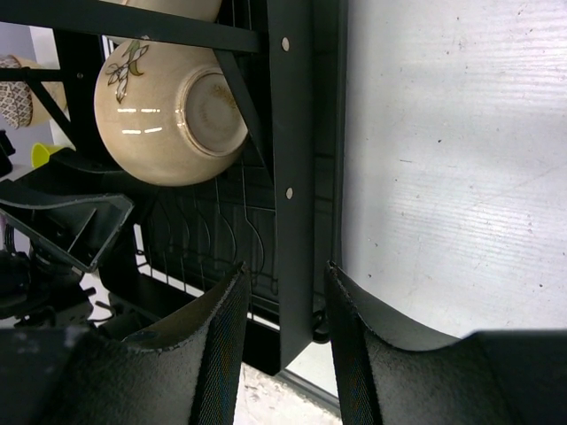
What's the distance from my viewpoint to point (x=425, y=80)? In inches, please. About 9.9 inches.
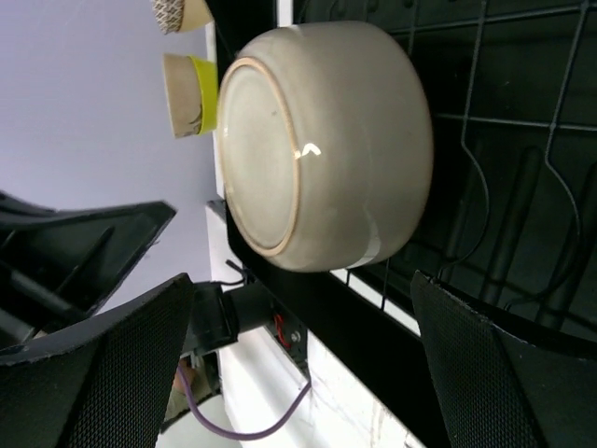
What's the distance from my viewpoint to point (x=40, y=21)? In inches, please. About 20.1 inches.
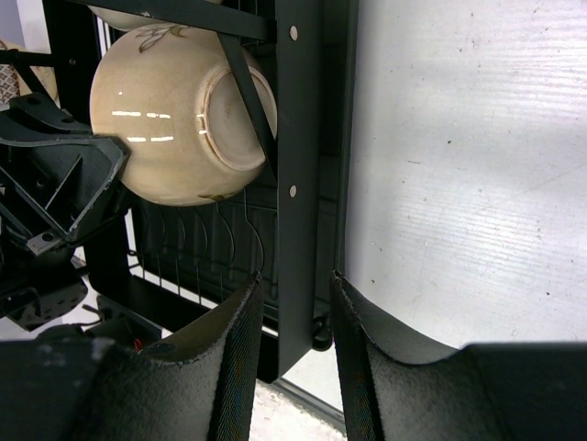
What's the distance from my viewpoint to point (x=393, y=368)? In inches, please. About 1.9 inches.
